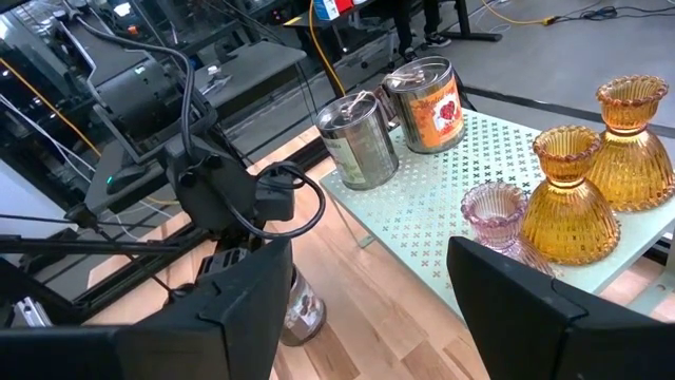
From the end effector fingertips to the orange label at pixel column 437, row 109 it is 12.1 inches.
